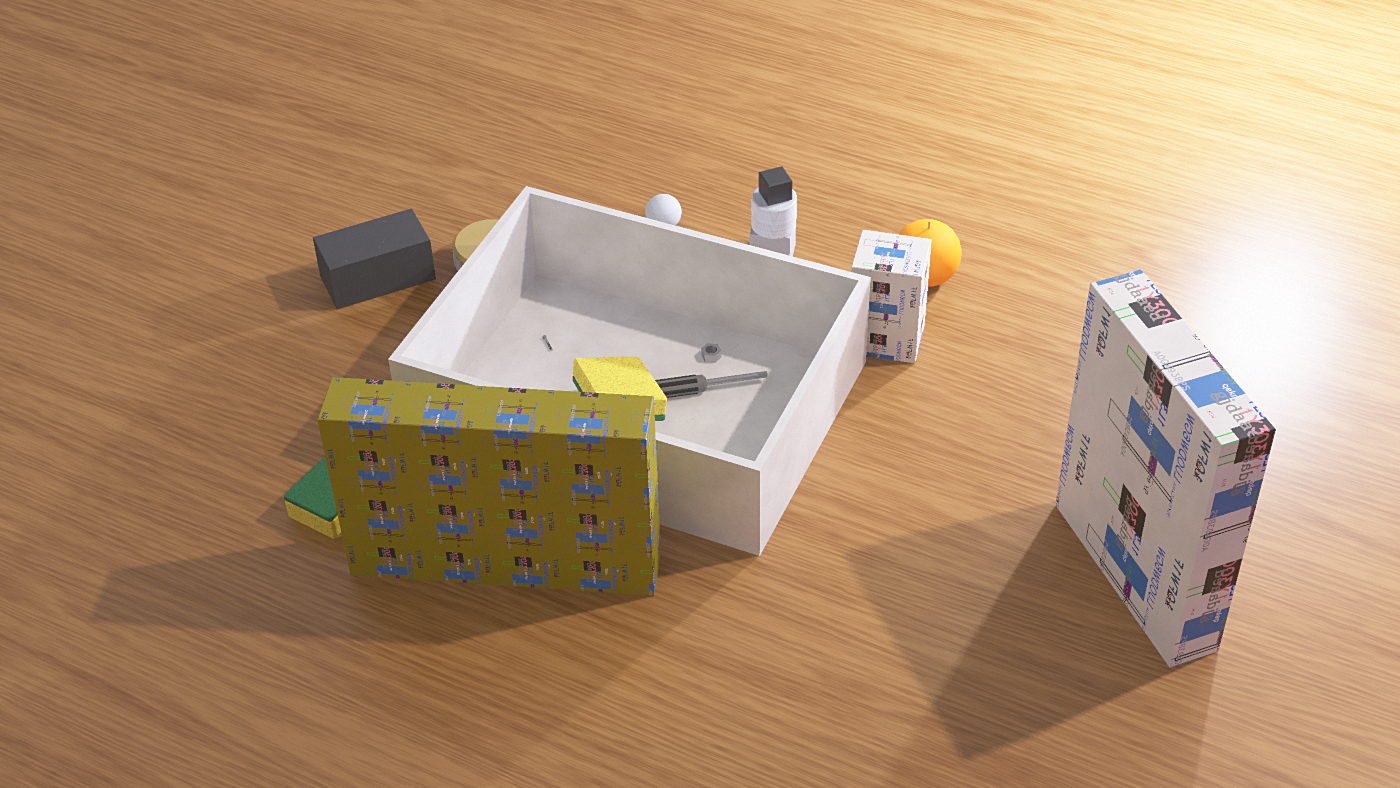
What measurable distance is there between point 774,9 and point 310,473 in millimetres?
998

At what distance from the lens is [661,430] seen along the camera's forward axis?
6.789ft

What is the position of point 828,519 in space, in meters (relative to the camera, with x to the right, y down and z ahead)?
(0.128, 0.125, 1.980)

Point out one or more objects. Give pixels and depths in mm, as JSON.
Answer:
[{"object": "nut", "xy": [713, 350], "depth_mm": 2151}, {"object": "cube", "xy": [775, 185], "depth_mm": 2181}]

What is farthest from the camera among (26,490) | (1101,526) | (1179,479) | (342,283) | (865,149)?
(865,149)

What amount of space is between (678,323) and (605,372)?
0.556ft

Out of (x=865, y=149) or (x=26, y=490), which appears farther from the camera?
(x=865, y=149)

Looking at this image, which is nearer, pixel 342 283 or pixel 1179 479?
pixel 1179 479

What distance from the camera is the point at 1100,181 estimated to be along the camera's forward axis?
236.0cm

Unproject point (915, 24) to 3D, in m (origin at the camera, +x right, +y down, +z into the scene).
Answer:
(0.282, -0.483, 2.604)

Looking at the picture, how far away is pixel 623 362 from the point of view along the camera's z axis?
2.075 metres

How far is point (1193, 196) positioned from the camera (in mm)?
2337

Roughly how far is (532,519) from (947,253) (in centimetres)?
60.5

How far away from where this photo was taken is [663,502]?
1953mm

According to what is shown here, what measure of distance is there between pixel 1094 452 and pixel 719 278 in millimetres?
475

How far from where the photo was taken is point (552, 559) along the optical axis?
1.889 m

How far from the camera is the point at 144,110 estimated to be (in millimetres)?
2497

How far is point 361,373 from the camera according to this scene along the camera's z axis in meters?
2.144
